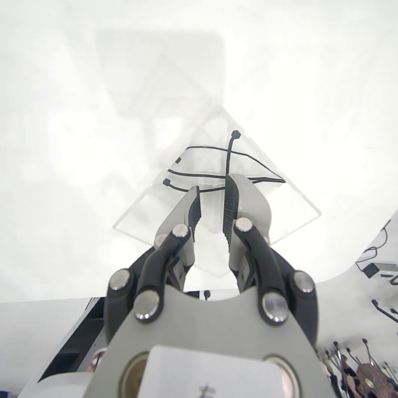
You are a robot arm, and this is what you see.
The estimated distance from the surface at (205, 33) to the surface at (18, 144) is 14.0 centimetres.
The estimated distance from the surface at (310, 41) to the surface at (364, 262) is 197.8 centimetres.
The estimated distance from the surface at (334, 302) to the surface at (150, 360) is 252.1 centimetres.
